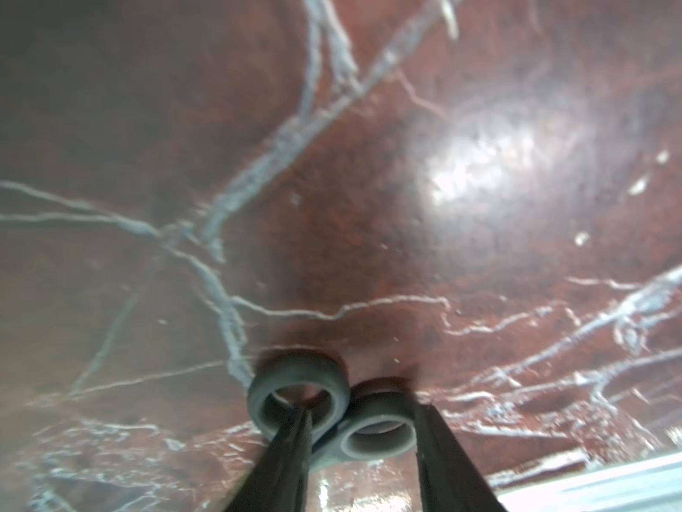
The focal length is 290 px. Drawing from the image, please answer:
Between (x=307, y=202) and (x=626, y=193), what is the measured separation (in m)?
0.074

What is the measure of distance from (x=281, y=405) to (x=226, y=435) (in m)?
0.032

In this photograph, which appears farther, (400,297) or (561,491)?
(561,491)

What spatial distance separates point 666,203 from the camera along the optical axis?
0.063 meters

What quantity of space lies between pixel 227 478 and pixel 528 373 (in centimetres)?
13.7

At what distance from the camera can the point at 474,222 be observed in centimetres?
6.6

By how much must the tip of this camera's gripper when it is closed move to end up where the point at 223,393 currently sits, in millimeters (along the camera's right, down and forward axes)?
(-47, -6, 5)

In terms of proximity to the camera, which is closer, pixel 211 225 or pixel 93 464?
pixel 211 225

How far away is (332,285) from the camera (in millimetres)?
76

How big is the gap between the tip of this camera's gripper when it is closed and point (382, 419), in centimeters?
0.8

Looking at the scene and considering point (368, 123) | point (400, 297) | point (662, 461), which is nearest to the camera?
point (368, 123)

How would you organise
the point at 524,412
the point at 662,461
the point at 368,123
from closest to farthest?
the point at 368,123 < the point at 524,412 < the point at 662,461

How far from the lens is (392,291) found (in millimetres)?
77

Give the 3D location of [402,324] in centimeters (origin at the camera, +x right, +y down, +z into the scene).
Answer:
(1.8, 1.9, 8.4)

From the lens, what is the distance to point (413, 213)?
0.065 meters

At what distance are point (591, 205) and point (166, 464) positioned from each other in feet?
0.571

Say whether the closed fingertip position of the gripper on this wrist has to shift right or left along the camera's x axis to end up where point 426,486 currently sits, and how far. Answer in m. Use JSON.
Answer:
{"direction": "right", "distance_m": 0.018}

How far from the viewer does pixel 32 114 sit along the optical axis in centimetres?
5.4

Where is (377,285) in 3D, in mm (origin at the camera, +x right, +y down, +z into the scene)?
(10, 7, 76)

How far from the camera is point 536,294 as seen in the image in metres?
0.078

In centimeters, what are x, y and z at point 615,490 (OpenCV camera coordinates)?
(17.0, 13.6, 16.4)

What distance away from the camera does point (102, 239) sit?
68 millimetres

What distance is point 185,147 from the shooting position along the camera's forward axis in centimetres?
5.7

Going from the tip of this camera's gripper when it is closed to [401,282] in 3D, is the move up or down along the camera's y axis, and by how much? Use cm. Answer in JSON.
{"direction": "up", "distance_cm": 4.3}

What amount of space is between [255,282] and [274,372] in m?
0.031

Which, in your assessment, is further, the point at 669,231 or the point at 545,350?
the point at 545,350

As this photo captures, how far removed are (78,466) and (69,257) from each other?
106mm
